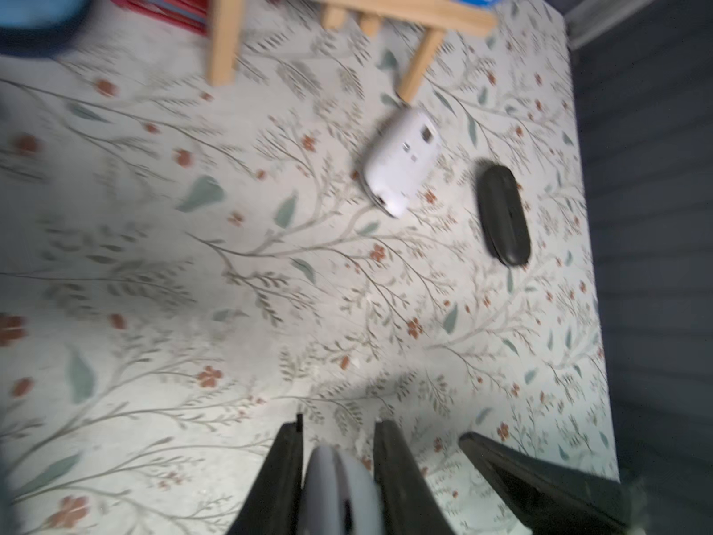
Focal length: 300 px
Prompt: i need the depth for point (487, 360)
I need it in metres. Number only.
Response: 0.334

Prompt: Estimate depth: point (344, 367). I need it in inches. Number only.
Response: 9.5

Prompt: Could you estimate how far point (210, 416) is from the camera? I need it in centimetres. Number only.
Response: 18.6

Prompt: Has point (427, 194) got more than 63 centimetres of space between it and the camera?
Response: no

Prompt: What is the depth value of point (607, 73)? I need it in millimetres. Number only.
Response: 548

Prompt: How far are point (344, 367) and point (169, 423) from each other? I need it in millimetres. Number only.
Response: 125

